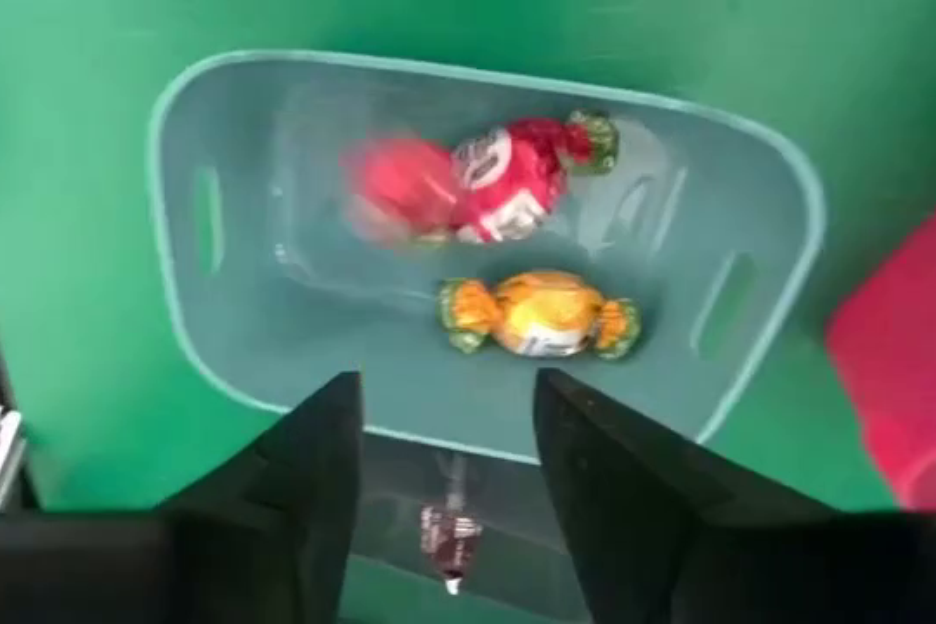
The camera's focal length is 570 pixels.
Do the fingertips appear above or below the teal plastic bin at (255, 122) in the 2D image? Below.
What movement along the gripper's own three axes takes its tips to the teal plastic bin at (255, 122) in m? 0.052 m left, 0.049 m up, 0.086 m forward.
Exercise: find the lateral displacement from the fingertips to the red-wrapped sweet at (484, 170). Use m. 0.017 m right.
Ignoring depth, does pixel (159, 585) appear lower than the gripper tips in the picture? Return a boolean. True.
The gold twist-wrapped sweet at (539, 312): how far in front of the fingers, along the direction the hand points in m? ~0.073 m.
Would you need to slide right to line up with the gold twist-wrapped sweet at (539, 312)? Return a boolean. True
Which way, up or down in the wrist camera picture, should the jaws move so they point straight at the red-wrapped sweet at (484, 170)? Up.
